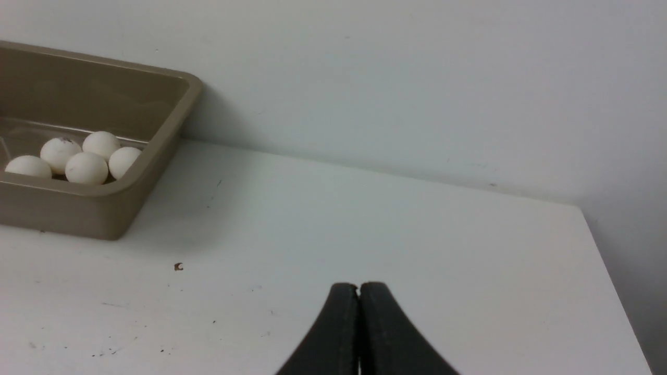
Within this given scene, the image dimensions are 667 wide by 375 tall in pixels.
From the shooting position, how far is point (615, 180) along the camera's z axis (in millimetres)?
594

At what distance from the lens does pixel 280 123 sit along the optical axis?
0.587 meters

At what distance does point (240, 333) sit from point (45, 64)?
39.3cm

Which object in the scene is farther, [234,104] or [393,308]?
[234,104]

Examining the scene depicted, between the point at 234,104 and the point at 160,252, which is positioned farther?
the point at 234,104

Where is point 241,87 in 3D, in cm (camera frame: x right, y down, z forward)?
(-12.2, -12.9, 56.2)

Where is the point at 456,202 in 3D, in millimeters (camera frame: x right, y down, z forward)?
(140, 8, 587)

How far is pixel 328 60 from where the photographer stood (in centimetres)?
53.2

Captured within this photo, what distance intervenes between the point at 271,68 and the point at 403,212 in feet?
0.743

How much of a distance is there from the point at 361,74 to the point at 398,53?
0.048 meters

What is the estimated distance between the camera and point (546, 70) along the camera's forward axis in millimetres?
515

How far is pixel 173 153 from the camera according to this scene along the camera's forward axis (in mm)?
574

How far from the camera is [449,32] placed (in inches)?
19.67

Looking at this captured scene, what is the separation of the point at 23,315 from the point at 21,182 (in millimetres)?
111

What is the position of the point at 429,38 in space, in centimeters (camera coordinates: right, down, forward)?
(9.1, -16.8, 50.6)

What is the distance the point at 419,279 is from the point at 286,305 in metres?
0.138

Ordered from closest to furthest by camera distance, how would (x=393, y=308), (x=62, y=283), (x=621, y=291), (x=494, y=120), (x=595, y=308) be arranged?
(x=393, y=308)
(x=62, y=283)
(x=595, y=308)
(x=494, y=120)
(x=621, y=291)

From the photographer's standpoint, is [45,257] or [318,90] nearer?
[45,257]

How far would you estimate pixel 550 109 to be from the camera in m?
0.543

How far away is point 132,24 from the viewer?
52.7 centimetres

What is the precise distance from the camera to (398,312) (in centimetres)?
9.8

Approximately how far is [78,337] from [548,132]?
0.525 m

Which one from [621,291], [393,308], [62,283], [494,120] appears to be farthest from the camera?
[621,291]
